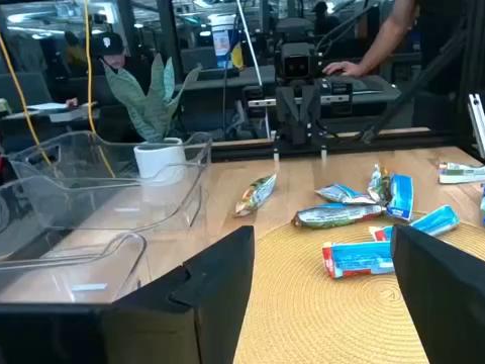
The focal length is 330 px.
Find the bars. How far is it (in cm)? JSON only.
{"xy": [363, 216], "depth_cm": 45.3}
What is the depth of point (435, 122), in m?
0.798
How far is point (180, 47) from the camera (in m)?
1.094
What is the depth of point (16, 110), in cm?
228.1
